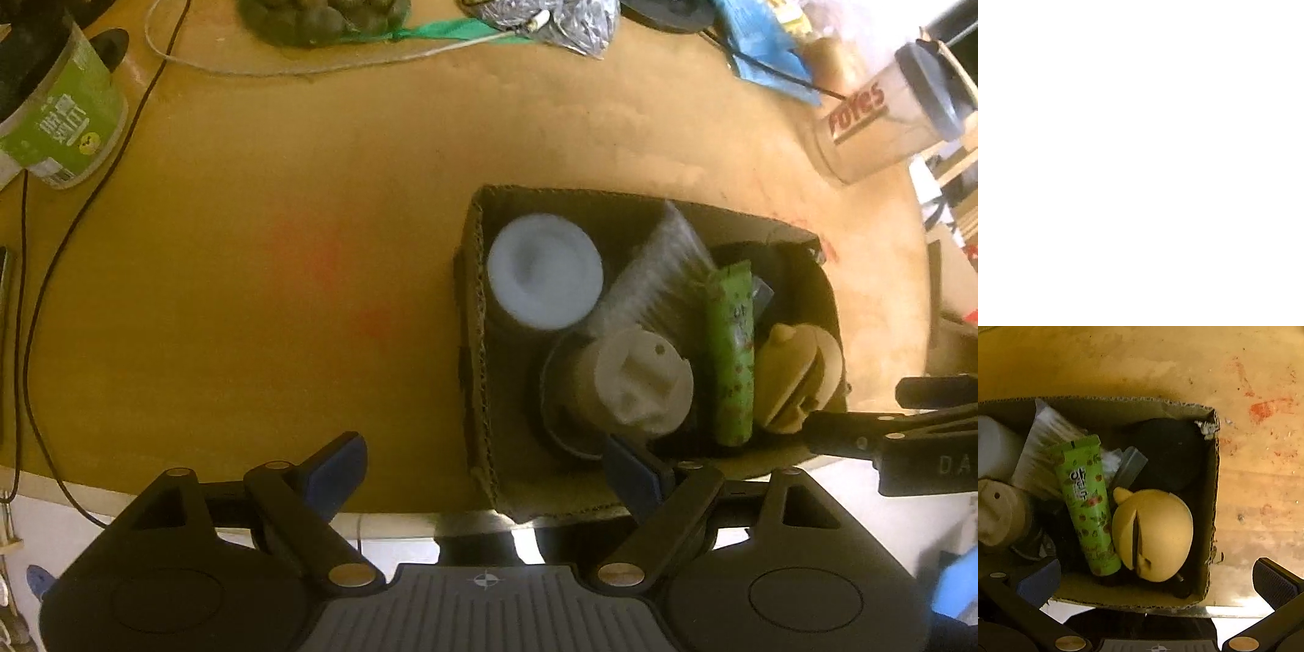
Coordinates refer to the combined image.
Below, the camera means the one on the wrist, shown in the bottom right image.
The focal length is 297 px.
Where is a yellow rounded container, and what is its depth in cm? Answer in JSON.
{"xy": [1153, 533], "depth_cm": 17.2}
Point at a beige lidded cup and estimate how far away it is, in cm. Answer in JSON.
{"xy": [993, 512], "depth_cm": 18.7}
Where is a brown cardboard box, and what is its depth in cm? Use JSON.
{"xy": [1213, 497], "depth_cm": 19.0}
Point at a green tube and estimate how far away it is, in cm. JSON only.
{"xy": [1086, 500], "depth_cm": 19.8}
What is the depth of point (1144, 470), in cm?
22.0
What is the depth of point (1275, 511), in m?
0.259
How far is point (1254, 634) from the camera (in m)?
0.061
